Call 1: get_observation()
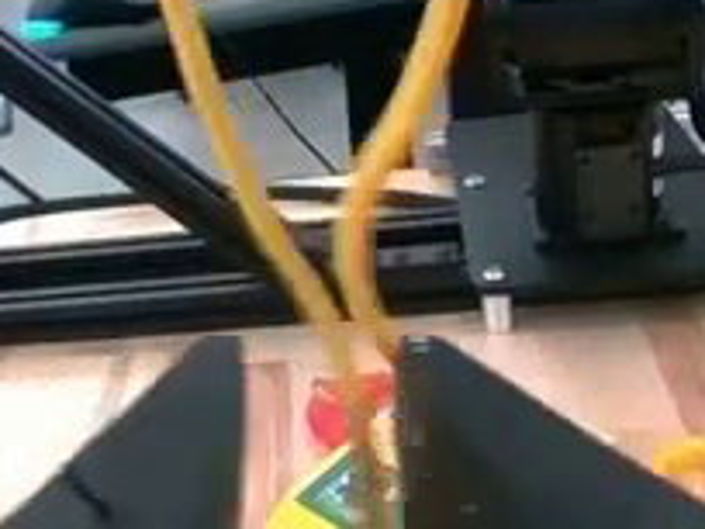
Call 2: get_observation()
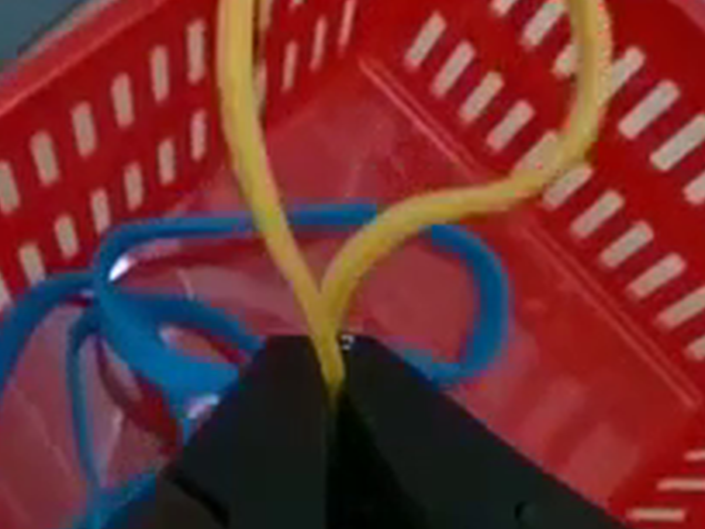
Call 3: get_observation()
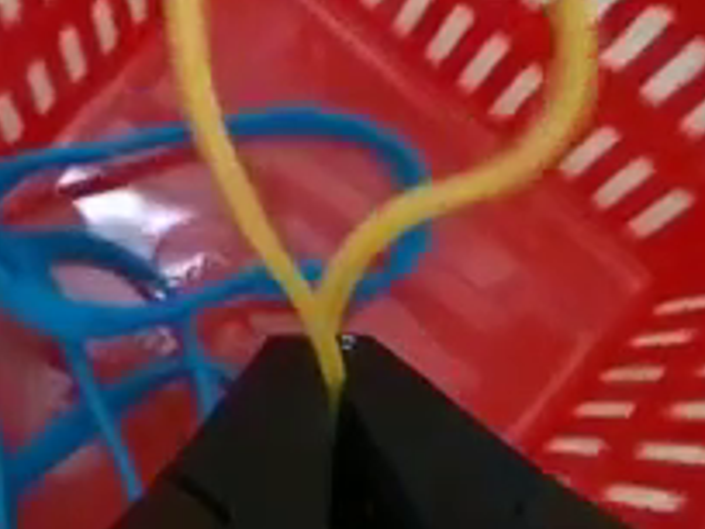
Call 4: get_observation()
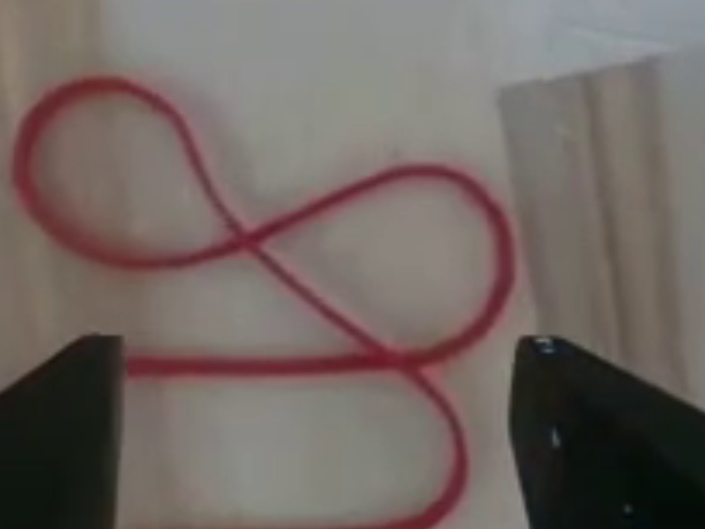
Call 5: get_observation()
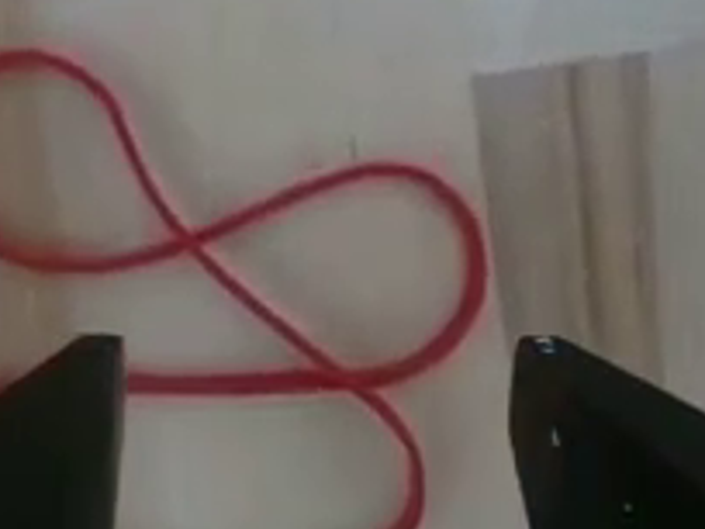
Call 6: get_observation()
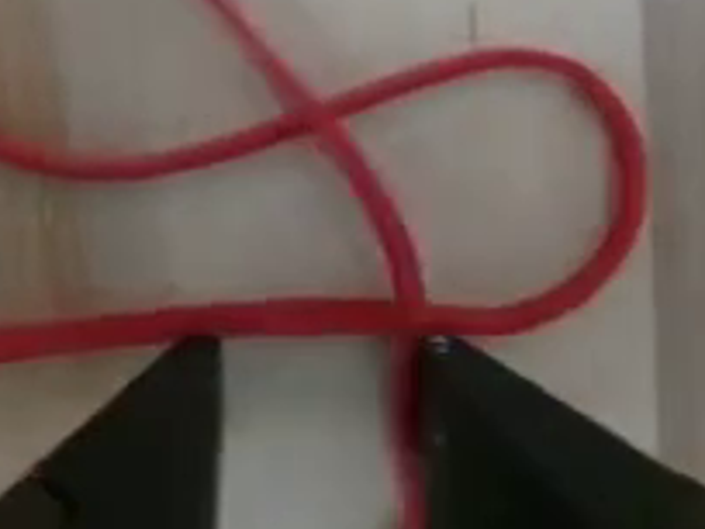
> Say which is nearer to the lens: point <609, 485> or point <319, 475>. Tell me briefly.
Point <609, 485>.
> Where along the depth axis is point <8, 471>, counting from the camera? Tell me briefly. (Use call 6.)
Point <8, 471> sits about 10.6 centimetres away.
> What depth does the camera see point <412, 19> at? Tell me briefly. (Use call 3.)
Maybe 18.9 centimetres.
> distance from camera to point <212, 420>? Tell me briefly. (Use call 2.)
Looks like 8.5 centimetres.
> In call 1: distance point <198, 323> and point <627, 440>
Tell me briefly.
Around 20.3 centimetres, point to point.
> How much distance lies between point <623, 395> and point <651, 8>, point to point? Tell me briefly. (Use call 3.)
5.6 centimetres
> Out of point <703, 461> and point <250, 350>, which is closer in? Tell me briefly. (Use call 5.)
Should be point <703, 461>.
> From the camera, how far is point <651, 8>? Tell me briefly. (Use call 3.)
I'd say 15.8 centimetres.
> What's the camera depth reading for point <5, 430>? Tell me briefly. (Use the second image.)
Roughly 18.0 centimetres.
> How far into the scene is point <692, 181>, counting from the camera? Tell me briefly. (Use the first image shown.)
55.2 centimetres.
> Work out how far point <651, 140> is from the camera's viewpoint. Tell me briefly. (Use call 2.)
Depth: 18.6 centimetres.
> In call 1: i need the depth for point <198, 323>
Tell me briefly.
Around 52.9 centimetres.
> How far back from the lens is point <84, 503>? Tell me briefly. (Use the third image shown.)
16.6 centimetres.
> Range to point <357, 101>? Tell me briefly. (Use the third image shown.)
18.9 centimetres, roughly.
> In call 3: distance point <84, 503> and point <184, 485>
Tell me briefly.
It's about 10.0 centimetres.
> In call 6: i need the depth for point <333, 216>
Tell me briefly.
That's 10.3 centimetres.
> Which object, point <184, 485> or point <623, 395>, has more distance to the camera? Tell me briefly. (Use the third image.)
Point <623, 395> sits farther back.
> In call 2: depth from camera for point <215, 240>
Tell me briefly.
It's roughly 19.7 centimetres from the lens.
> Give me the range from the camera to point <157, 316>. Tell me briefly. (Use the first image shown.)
Maybe 52.9 centimetres.
